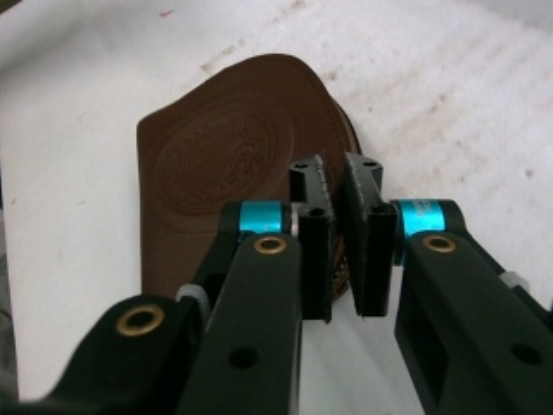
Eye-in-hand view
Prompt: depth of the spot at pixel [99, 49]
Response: Around 0.289 m.

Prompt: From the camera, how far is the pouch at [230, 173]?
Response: Estimated at 0.137 m.

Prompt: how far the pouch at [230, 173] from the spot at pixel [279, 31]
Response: Approximately 0.125 m.

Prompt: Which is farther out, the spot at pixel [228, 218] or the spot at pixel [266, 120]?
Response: I'd go with the spot at pixel [266, 120].

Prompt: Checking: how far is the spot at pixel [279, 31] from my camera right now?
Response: Approximately 0.220 m.

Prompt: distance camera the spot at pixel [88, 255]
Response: Close to 0.178 m.

